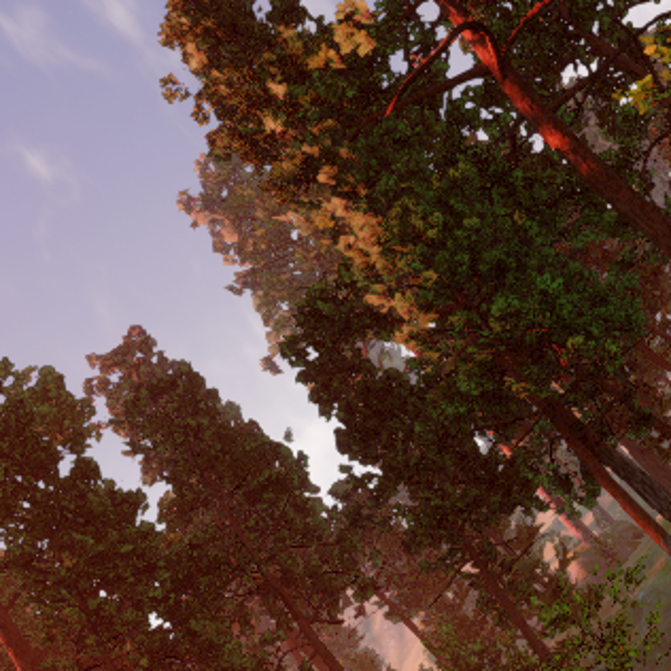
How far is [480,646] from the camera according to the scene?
111 feet

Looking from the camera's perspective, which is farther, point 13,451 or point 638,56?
point 13,451

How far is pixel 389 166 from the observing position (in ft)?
85.5

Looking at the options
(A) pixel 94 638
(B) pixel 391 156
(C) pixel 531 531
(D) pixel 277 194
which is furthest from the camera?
(C) pixel 531 531

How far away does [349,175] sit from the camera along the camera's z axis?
24.5 m

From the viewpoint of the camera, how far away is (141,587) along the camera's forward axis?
1210 inches

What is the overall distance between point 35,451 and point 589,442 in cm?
2589

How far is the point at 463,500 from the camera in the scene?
29.1m

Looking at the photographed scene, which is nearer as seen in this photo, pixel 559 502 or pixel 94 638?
pixel 94 638

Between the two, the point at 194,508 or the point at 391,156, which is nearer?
the point at 391,156

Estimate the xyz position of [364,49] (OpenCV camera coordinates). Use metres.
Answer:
(1.25, -9.56, 24.90)

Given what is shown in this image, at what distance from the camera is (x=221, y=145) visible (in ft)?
103

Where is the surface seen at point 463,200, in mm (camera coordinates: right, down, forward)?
(4481, -4410, 23242)

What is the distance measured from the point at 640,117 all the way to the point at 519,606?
22170 mm

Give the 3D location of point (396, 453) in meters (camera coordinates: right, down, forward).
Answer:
(2.85, 5.40, 30.06)

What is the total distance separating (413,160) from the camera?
24.0 metres

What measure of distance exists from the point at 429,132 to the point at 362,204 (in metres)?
6.40

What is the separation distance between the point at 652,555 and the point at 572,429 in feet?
95.3

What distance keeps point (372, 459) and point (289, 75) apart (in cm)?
1657

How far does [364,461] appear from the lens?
33.2 metres

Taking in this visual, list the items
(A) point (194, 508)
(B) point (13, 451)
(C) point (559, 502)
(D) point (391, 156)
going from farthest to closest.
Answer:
1. (C) point (559, 502)
2. (A) point (194, 508)
3. (B) point (13, 451)
4. (D) point (391, 156)

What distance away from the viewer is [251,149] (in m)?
27.9

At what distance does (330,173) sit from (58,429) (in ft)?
85.7
